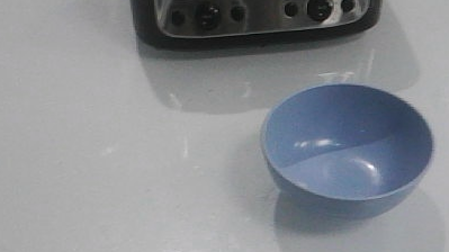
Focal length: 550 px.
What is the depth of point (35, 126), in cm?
52.7
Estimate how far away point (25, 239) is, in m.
0.438
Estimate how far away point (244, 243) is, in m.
0.435
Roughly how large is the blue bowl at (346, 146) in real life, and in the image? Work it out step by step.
Physical size ≈ 13.0 cm
Edges: (264, 122), (422, 174)
Size in the image = √((422 − 264)² + (174 − 122)²) = 166 px
